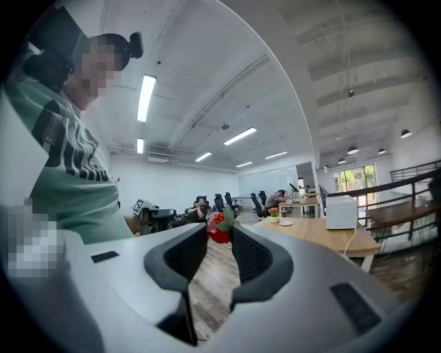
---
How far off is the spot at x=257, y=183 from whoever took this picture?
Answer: 21 ft
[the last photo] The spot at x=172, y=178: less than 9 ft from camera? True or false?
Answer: False
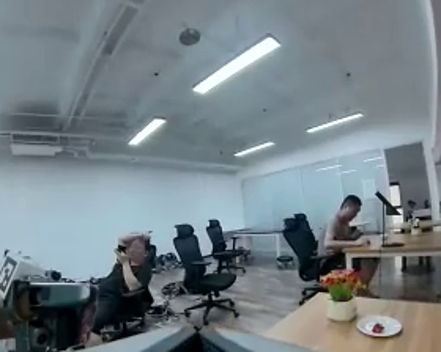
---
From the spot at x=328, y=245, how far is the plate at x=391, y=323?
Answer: 6 ft
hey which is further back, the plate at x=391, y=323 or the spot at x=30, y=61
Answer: The spot at x=30, y=61
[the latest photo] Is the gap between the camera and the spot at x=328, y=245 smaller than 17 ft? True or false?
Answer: True
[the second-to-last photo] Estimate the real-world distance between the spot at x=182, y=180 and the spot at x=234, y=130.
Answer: 12 ft
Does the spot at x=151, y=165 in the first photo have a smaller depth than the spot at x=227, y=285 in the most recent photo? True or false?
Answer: False
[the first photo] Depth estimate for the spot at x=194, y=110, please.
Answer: 8 ft
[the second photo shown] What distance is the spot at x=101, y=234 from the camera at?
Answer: 15 ft
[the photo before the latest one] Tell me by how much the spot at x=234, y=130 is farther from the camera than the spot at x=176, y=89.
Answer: 7 ft
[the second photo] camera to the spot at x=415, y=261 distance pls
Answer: 11 ft
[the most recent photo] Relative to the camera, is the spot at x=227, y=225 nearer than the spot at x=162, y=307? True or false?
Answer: False
